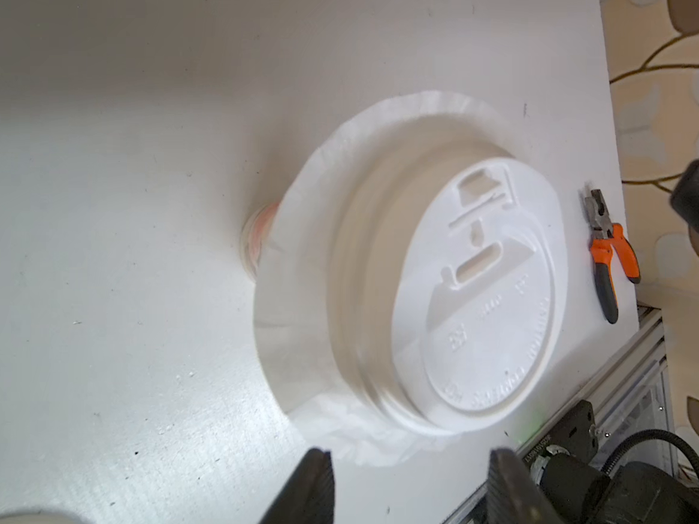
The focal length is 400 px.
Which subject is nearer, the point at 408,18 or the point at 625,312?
the point at 408,18

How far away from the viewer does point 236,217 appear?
10.46 inches

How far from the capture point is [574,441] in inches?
17.14

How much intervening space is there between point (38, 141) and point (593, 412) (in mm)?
562

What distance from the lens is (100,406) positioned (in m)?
0.244

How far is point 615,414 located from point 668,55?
43.8 centimetres

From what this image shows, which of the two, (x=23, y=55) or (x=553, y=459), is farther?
(x=553, y=459)

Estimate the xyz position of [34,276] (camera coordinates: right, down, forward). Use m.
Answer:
(-0.153, 0.006, 0.227)

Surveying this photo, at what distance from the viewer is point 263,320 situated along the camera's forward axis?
10.6cm

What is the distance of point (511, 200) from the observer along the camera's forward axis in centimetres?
11.9

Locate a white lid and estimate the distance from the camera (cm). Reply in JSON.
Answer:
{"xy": [480, 306], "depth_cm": 12.2}

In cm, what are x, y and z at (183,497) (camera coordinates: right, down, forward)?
(-9.7, 13.2, 26.6)

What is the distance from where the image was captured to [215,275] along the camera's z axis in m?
0.264

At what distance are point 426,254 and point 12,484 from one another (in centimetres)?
24.4

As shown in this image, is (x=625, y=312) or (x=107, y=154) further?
(x=625, y=312)

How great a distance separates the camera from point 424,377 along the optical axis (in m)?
0.115

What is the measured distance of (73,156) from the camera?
229 millimetres

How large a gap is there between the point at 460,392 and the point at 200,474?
21.0 centimetres

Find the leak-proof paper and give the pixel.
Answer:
(289, 312)
